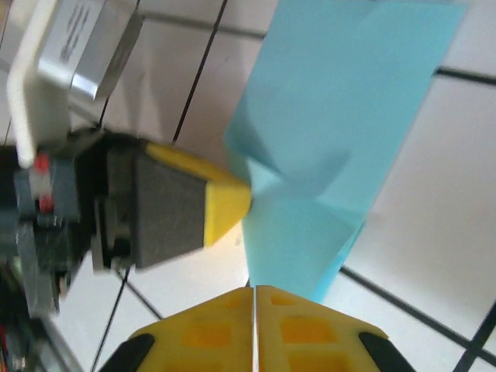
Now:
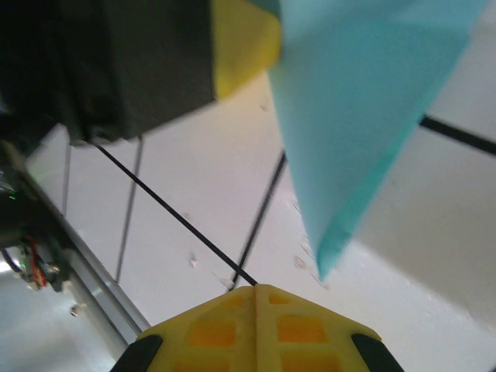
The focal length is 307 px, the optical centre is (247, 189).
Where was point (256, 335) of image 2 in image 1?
on the gripper
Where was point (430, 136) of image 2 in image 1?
[346, 280]
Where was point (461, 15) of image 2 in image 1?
[358, 209]
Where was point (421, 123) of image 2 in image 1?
[340, 270]
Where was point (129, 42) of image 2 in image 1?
[151, 213]
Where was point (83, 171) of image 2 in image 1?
hidden
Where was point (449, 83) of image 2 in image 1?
[355, 248]
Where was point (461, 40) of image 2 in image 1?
[359, 223]
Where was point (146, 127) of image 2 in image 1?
[152, 262]
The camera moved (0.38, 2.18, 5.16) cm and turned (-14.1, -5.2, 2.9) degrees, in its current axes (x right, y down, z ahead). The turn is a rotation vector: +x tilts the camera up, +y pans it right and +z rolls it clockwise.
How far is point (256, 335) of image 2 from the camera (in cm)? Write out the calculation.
Match in image 1: it moves with the camera, so can't triangulate
Depth ~ 6.3 cm
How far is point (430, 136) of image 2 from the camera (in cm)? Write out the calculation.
Match in image 1: (346, 280)
Lens distortion: small
Corrected for the turn = (346, 280) rotated by (14.1, 5.2, -2.9) degrees = (376, 198)
Disparity in y = 198 - 136 = 62 px
Pixels from centre = 198 - 189 = 9 px
Depth = (focal length * move down - pixels from centre * move ahead) / disparity = (307 * 2.18 - 9 * 5.16) / 62 = (669.26 - 46.44) / 62 = 622.82 / 62 = 10.0 cm
